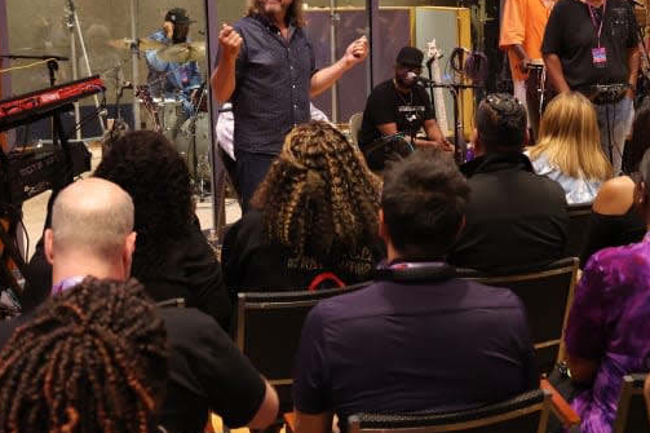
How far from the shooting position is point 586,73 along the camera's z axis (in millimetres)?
6616

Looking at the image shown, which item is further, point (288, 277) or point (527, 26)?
point (527, 26)

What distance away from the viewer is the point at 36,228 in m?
7.08

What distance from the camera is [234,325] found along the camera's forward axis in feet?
11.5

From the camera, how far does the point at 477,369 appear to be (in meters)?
2.48

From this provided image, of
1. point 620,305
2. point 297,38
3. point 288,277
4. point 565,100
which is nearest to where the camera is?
point 620,305

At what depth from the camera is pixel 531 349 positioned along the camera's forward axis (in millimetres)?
2578

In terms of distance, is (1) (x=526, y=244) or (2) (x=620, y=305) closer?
(2) (x=620, y=305)

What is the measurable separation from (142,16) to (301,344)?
16.2ft

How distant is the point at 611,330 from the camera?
9.33 ft

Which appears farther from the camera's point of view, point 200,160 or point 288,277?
point 200,160

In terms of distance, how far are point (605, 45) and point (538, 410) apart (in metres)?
4.60

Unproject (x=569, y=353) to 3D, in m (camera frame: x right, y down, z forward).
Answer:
(0.66, 0.37, 2.95)

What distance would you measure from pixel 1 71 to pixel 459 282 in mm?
4212

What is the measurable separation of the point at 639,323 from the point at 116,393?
168 centimetres

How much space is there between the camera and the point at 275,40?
5.32m

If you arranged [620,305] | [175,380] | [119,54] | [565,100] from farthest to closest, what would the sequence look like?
1. [119,54]
2. [565,100]
3. [620,305]
4. [175,380]

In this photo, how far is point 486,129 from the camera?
3.70 m

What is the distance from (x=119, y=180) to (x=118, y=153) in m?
0.11

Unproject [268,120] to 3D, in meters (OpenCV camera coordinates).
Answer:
(-0.27, -0.47, 5.36)

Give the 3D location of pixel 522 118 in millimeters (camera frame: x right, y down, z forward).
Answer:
(678, -337, 3707)

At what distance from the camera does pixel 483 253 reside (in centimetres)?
353

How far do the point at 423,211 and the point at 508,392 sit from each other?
0.46 meters
